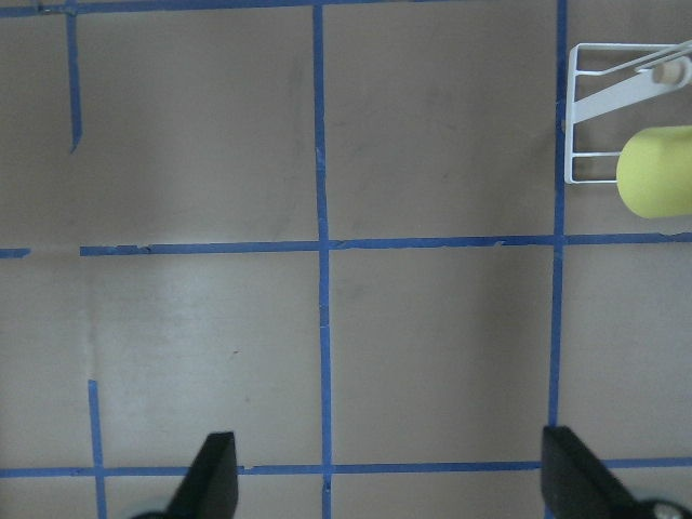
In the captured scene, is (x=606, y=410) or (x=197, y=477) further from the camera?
(x=606, y=410)

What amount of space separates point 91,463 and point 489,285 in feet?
1.531

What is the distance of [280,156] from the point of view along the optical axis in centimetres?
50.6

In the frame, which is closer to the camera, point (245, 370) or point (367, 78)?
point (367, 78)

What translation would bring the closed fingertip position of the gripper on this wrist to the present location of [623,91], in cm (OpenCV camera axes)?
(20.5, -19.0, 23.5)

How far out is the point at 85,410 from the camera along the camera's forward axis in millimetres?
537

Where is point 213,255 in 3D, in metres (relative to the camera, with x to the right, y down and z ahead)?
(-0.139, -0.004, 0.518)

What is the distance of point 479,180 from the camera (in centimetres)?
50.7

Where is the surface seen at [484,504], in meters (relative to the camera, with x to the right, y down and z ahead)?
(0.148, 0.265, 0.543)

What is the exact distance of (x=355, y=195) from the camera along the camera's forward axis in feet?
1.673

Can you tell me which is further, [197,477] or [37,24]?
[37,24]

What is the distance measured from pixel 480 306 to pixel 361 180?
0.179 meters

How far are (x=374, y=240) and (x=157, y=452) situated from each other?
12.85 inches

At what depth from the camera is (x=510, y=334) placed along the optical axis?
52.3cm

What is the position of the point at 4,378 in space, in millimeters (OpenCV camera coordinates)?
(-367, 128, 534)

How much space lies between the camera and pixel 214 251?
0.517 metres

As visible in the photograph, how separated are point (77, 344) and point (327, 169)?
12.63 inches

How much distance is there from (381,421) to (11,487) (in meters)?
0.413

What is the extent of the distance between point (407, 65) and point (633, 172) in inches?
9.01

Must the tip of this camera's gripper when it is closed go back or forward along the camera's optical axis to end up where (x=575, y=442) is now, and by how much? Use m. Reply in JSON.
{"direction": "back", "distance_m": 0.028}

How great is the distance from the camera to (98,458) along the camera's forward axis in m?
0.543

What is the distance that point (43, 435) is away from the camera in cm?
54.0

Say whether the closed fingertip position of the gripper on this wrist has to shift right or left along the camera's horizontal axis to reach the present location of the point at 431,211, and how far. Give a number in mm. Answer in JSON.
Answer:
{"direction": "right", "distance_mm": 73}

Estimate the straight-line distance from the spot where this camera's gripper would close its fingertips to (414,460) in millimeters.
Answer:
415

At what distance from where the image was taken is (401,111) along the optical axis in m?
0.500
